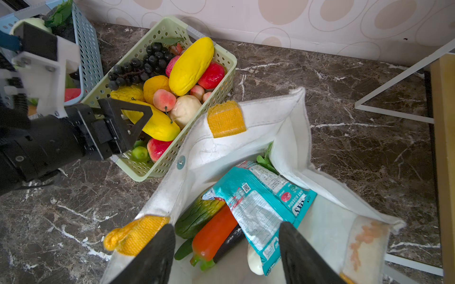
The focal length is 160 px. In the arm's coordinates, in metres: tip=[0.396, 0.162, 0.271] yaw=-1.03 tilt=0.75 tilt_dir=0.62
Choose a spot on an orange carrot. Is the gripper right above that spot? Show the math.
Orange carrot: at (212, 236)
Where the gripper would land: (232, 206)
Gap right in the image ≈ -0.035 m
Gap up in the image ≈ -0.044 m
Image right, in the arm's axes = (cos(yaw), sin(yaw)) = (cos(-1.03), sin(-1.03)) = (0.515, -0.857)
Image up, in the arm's axes = (-sin(yaw), cos(yaw)) = (0.857, 0.515)
Move = gap right * image right + gap up * image up = -0.035 * (0.515, -0.857) + (-0.044) * (0.857, 0.515) = (-0.056, 0.007) m
New position = tip + move = (0.396, 0.162) + (-0.056, 0.007) = (0.340, 0.169) m
Length of the move = sqrt((-0.056)^2 + 0.007^2) = 0.056 m
Lined up (within 0.02 m)? 0.056 >= 0.02, so no
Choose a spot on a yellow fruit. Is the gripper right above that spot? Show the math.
Yellow fruit: at (192, 64)
Where the gripper would land: (232, 206)
Gap right in the image ≈ -0.076 m
Gap up in the image ≈ 0.238 m
Image right, in the arm's axes = (cos(yaw), sin(yaw)) = (cos(-1.03), sin(-1.03)) = (0.515, -0.857)
Image up, in the arm's axes = (-sin(yaw), cos(yaw)) = (0.857, 0.515)
Move = gap right * image right + gap up * image up = -0.076 * (0.515, -0.857) + 0.238 * (0.857, 0.515) = (0.165, 0.188) m
New position = tip + move = (0.396, 0.162) + (0.165, 0.188) = (0.561, 0.350) m
Length of the move = sqrt(0.165^2 + 0.188^2) = 0.250 m
Lined up (within 0.02 m)? 0.250 >= 0.02, so no
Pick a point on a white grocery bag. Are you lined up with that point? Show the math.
White grocery bag: at (338, 215)
Where the gripper would land: (232, 206)
Gap right in the image ≈ 0.119 m
Gap up in the image ≈ -0.004 m
Image right, in the arm's axes = (cos(yaw), sin(yaw)) = (cos(-1.03), sin(-1.03)) = (0.515, -0.857)
Image up, in the arm's axes = (-sin(yaw), cos(yaw)) = (0.857, 0.515)
Move = gap right * image right + gap up * image up = 0.119 * (0.515, -0.857) + (-0.004) * (0.857, 0.515) = (0.058, -0.104) m
New position = tip + move = (0.396, 0.162) + (0.058, -0.104) = (0.454, 0.058) m
Length of the move = sqrt(0.058^2 + (-0.104)^2) = 0.119 m
Lined up (within 0.02 m)? 0.119 >= 0.02, so no
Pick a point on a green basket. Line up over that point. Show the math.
Green basket: at (169, 28)
Where the gripper would land: (232, 206)
Gap right in the image ≈ -0.146 m
Gap up in the image ≈ 0.368 m
Image right, in the arm's axes = (cos(yaw), sin(yaw)) = (cos(-1.03), sin(-1.03)) = (0.515, -0.857)
Image up, in the arm's axes = (-sin(yaw), cos(yaw)) = (0.857, 0.515)
Move = gap right * image right + gap up * image up = -0.146 * (0.515, -0.857) + 0.368 * (0.857, 0.515) = (0.240, 0.315) m
New position = tip + move = (0.396, 0.162) + (0.240, 0.315) = (0.636, 0.477) m
Length of the move = sqrt(0.240^2 + 0.315^2) = 0.396 m
Lined up already (within 0.02 m)? 0.396 >= 0.02, so no
